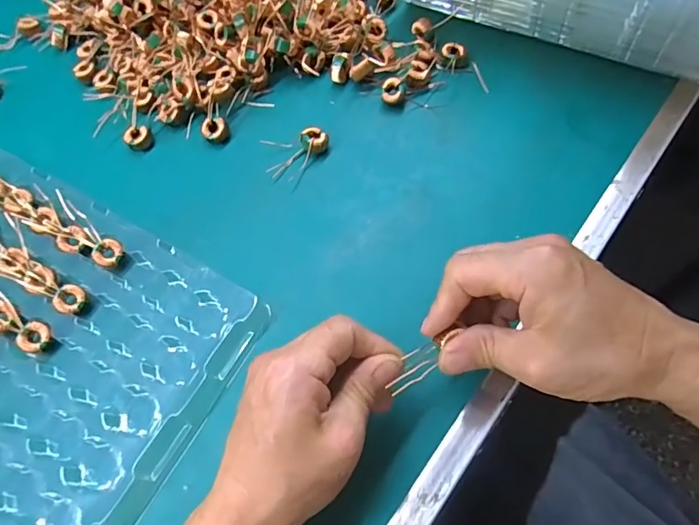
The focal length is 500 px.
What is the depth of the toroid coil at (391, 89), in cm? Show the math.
Edge pixels: (392, 76), (392, 106)
Actual size ~ 2.5 cm
Size in pixels = 106 - 76 = 30 px
Depth = focal length * actual size / size in pixels = 500 * 2.5 / 30 = 41.7 cm
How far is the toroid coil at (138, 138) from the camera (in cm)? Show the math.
Edge pixels: (122, 138), (154, 138)
Actual size ~ 2.7 cm
Size in pixels = 154 - 122 = 32 px
Depth = focal length * actual size / size in pixels = 500 * 2.7 / 32 = 42.2 cm
